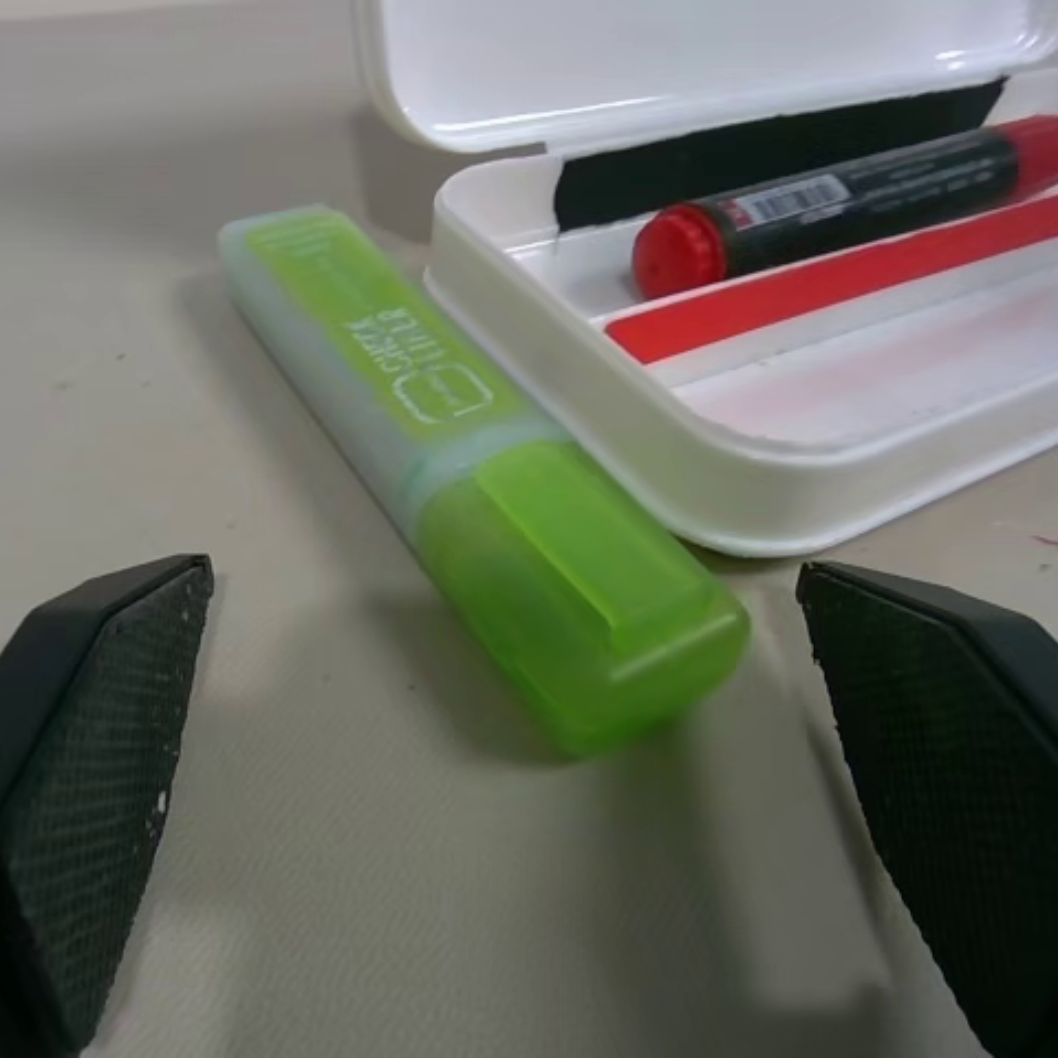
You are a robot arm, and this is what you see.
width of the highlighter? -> 2.5 centimeters
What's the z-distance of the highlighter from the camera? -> 10.6 centimeters
